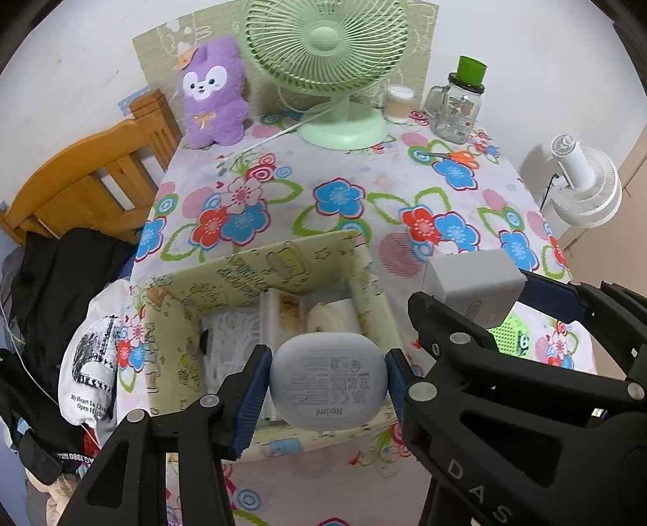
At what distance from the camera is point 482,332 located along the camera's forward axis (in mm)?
76

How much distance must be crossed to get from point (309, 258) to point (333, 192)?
0.18 m

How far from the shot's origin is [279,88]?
45.7 centimetres

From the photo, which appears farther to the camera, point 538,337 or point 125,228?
point 125,228

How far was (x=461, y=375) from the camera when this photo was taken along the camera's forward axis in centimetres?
6.7

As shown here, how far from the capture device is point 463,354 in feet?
0.22

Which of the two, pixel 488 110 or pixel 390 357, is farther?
pixel 488 110

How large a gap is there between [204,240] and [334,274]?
0.20 metres

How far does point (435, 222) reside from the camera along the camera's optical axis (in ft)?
1.12

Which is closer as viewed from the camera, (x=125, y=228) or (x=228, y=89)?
(x=228, y=89)

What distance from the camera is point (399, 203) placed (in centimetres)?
35.9

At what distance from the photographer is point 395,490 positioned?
0.18 m

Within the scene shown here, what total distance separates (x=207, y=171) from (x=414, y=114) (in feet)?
1.51

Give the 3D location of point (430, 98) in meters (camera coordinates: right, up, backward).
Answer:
(0.210, 0.333, -0.413)

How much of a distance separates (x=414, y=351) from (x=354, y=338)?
18.3 centimetres

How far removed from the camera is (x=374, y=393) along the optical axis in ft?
0.31

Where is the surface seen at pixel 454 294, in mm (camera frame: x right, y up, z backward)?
(54, -12, -97)
